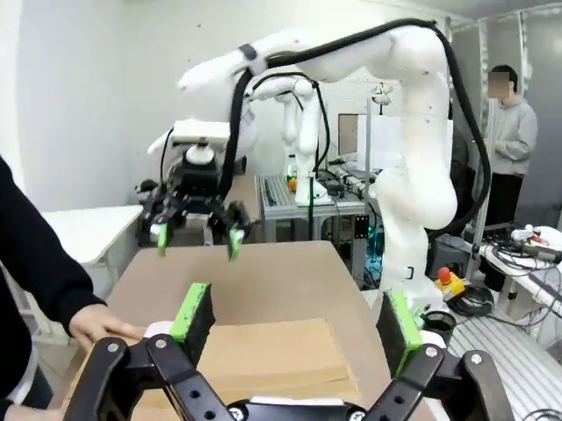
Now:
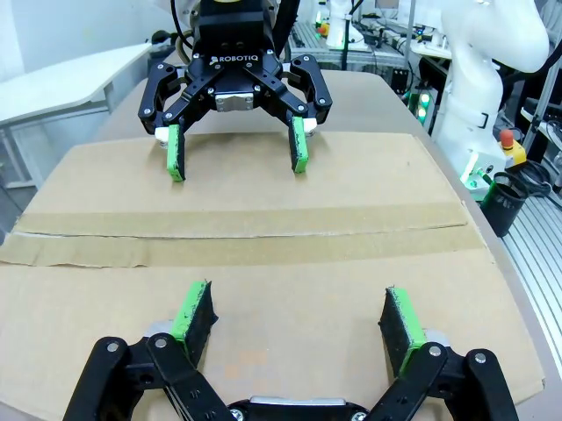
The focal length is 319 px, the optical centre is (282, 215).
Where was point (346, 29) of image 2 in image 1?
[310, 186]
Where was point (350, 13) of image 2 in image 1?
[314, 170]
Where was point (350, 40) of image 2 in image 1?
[315, 196]
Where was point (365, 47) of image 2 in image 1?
[329, 200]
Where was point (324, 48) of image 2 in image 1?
[293, 205]
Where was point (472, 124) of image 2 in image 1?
[402, 277]
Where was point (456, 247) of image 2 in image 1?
[332, 393]
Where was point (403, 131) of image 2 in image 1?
[341, 296]
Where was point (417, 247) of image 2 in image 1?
[308, 394]
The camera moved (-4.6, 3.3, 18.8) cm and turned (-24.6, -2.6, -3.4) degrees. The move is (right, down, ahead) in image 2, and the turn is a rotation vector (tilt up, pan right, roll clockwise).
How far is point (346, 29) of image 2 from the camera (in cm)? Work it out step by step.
Match in image 1: (310, 186)
Lens distortion: too large to triangulate
Depth by eye ≈ 135.5 cm
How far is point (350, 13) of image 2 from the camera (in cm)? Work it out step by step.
Match in image 1: (314, 170)
Lens distortion: too large to triangulate
Depth by eye ≈ 135.0 cm
